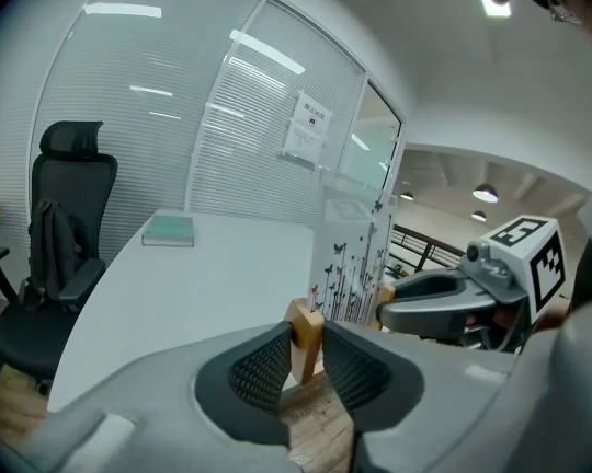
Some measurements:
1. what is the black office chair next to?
the white table
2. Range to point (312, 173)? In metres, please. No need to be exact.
1.26
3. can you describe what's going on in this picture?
a gripper with dark textured fingers is holding a light wooden piece attached to a clear panel printed with flowers and butterflies, and a second gripper with black-and-white markers is at the other side. behind them is a white table with a greenish box-like item on it and a black office chair beside it. the room has frosted, striped glass partitions and hanging lamps further back.
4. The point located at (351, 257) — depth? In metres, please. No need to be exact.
0.11
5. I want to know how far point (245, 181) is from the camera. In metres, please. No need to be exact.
1.02
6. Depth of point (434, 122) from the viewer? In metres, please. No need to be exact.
1.43
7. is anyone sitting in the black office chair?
no, it's empty
